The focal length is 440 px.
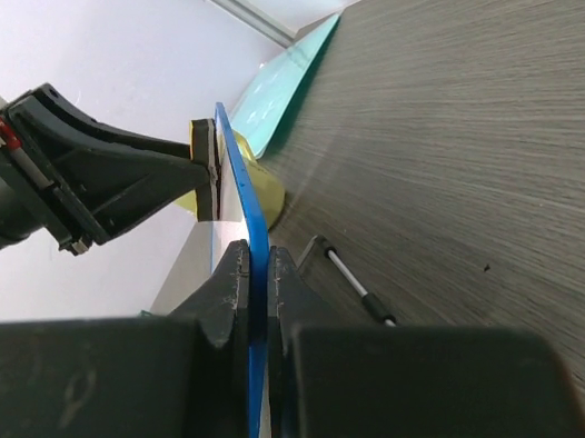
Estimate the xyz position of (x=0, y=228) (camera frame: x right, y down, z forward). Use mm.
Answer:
(-183, 6, 263)

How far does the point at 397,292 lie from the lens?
26.7 centimetres

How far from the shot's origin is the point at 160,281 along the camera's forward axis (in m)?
0.92

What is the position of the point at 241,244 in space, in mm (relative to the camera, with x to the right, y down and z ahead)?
(-16, 8, 135)

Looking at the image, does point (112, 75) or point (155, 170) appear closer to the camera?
point (155, 170)

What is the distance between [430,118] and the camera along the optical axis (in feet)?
1.03

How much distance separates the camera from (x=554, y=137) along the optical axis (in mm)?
217

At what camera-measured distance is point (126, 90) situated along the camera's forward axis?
79.3cm

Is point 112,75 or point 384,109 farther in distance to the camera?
point 112,75

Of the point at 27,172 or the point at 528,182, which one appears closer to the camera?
the point at 528,182

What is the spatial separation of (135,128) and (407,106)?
61.6 cm

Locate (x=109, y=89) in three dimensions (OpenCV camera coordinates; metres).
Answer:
(-0.341, -0.241, 0.784)

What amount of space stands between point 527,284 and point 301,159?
32.7 centimetres

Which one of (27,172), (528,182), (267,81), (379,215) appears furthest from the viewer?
(267,81)

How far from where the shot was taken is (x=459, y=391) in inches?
1.31

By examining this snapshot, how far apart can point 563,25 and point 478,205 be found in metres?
0.11

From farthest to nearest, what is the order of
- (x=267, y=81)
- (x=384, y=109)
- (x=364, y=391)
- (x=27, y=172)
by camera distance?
1. (x=267, y=81)
2. (x=384, y=109)
3. (x=27, y=172)
4. (x=364, y=391)

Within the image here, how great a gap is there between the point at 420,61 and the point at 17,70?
2.333 feet

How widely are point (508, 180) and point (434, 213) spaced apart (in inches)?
1.94

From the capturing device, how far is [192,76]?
0.82 meters

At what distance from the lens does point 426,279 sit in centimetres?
25.1

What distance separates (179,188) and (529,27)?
24.2 cm

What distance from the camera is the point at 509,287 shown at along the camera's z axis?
20.5cm
